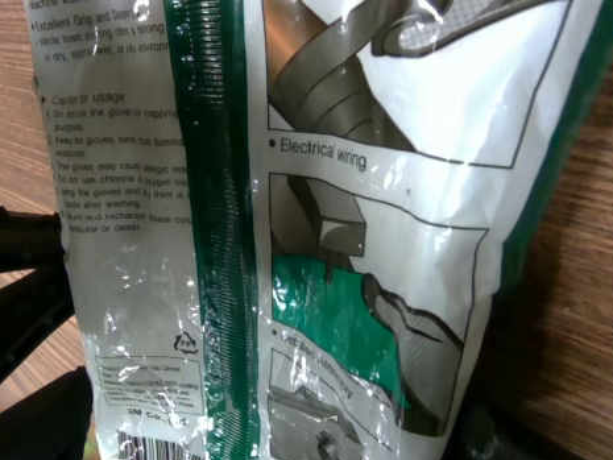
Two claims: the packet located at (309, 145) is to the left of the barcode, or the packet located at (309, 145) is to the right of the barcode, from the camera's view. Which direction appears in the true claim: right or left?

Right

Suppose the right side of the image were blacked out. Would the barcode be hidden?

No

